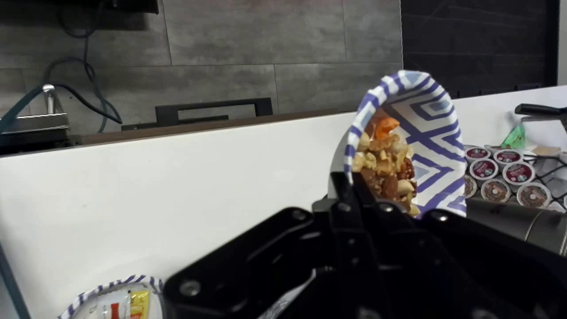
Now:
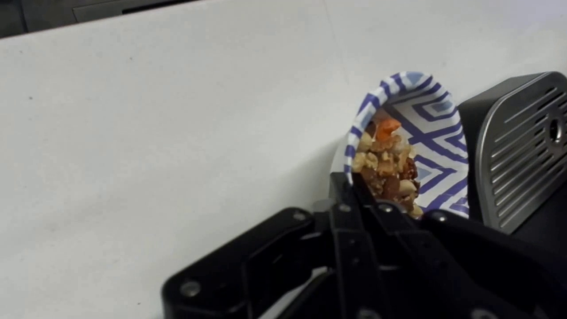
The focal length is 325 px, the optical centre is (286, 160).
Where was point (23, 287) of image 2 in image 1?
[133, 225]
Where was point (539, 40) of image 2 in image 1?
hidden
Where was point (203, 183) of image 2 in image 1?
[203, 201]
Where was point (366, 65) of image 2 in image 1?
[288, 162]
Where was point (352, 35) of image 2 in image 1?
[283, 148]
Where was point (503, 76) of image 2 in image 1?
hidden
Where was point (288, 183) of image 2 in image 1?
[238, 208]
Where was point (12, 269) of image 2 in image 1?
[132, 218]
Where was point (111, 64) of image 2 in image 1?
[181, 151]
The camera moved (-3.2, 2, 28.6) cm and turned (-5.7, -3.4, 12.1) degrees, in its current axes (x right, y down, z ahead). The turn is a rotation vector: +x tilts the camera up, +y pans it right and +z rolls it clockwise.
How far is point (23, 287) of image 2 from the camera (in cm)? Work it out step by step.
Same point in image 1: (133, 225)
Lens distortion: small
With the camera's turn undone = (133, 225) rotated by (5.7, 3.4, -12.1) degrees = (171, 218)
Disparity in x = 171 − 23 = 148 px
Pixels from centre = 171 − 286 = -115 px
Depth = (focal length × move right − pixels from centre × move ahead) ÷ disparity = (325 × (-3.2) − (-115) × 28.6) ÷ 148 = (-1040 − (-3289)) ÷ 148 = 2249 ÷ 148 = 15.2 cm
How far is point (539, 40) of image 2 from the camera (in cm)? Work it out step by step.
Same point in image 1: hidden, so can't triangulate
Depth by eye ≈ 38.6 cm
